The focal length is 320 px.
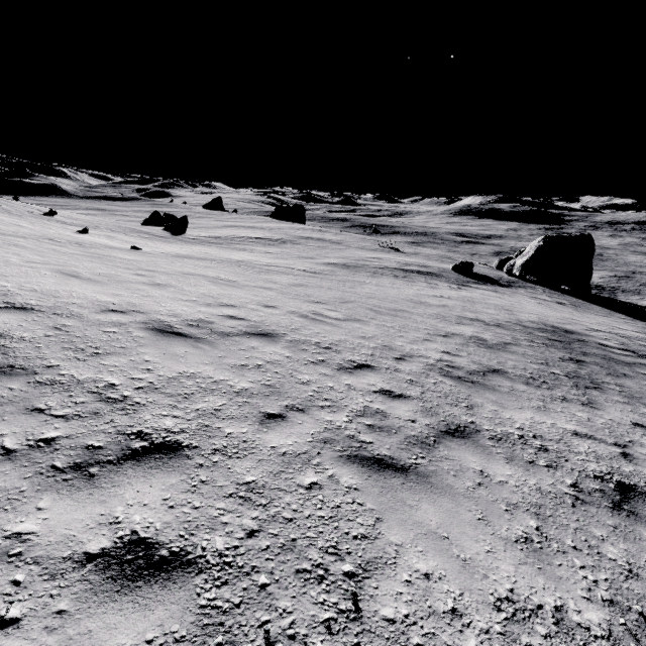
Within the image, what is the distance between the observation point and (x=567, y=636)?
2.38 meters

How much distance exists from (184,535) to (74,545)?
660 mm

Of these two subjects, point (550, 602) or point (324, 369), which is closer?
point (550, 602)

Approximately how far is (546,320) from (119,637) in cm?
2074

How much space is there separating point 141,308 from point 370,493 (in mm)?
5841

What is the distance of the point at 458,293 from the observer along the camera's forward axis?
70.1 feet

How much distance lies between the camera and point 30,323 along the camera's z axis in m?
4.74

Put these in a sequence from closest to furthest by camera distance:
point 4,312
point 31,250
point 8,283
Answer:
point 4,312 → point 8,283 → point 31,250

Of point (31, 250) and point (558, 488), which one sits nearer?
point (558, 488)

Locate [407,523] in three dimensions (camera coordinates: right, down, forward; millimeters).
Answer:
(774, 1840, 2967)

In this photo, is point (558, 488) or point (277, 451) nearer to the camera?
point (277, 451)

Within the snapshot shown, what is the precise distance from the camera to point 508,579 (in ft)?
8.82

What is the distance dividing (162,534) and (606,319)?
3026cm

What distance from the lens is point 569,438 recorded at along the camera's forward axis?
5527 mm

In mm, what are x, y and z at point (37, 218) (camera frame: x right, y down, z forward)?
(-21132, -7742, 23938)

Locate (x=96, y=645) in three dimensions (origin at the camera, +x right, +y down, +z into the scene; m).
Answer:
(-1.17, 1.67, 1.67)

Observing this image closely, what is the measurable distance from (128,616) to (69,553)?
58cm

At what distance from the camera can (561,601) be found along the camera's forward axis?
8.67 feet

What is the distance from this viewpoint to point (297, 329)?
25.8ft

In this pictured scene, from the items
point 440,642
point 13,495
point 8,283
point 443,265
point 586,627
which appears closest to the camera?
point 440,642

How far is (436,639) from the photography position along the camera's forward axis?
212 centimetres

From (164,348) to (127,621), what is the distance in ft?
12.4

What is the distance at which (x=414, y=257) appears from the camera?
40.4 meters
